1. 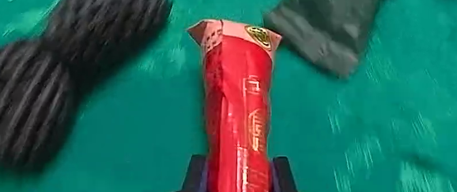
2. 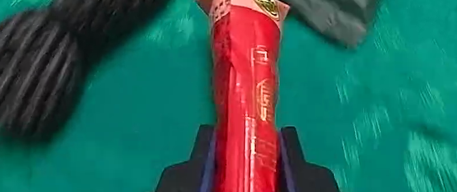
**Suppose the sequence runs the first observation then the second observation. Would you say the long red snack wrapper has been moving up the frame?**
Yes

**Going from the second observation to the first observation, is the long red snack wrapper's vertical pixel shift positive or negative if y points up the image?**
Negative

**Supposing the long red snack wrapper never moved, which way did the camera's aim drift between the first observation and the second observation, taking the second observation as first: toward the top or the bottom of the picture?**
The top

